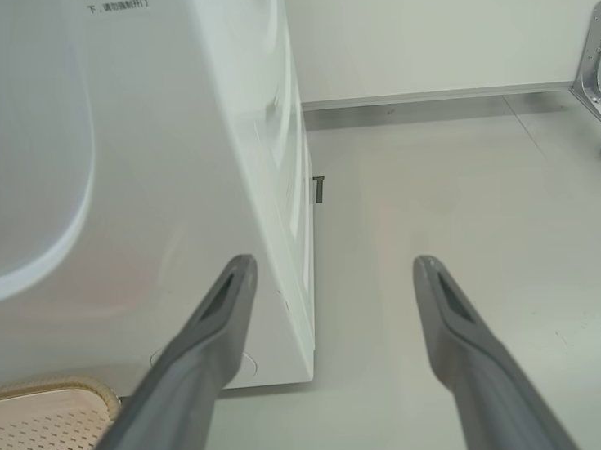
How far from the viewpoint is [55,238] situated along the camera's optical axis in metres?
0.302

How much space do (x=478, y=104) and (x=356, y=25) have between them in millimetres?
361

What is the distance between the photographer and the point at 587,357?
440 mm

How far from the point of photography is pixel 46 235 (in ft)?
0.998

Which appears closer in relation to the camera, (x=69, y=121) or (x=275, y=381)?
(x=69, y=121)

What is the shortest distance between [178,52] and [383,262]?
454 millimetres

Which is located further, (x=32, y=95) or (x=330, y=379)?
(x=330, y=379)

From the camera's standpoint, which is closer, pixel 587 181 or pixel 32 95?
pixel 32 95

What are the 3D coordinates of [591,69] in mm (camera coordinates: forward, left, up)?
(754, -552, 298)

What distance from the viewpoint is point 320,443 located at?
1.355 feet

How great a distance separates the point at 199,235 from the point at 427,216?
0.472 m

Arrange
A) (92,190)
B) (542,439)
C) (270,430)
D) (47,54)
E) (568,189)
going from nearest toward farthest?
(542,439) → (47,54) → (92,190) → (270,430) → (568,189)

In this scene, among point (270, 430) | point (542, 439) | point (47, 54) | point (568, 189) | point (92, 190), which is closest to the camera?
point (542, 439)

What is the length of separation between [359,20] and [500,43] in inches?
10.29

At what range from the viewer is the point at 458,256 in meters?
0.587

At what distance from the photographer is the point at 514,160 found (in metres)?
0.742

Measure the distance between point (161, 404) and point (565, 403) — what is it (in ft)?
1.603

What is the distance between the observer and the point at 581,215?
0.613 meters

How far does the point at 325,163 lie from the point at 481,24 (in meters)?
0.368

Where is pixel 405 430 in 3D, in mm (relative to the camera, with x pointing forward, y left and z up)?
(410, -113, -222)

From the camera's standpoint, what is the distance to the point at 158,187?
260mm

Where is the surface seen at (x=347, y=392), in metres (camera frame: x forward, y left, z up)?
(0.453, -0.055, -0.196)

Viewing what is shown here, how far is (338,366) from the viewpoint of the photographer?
1.574 feet
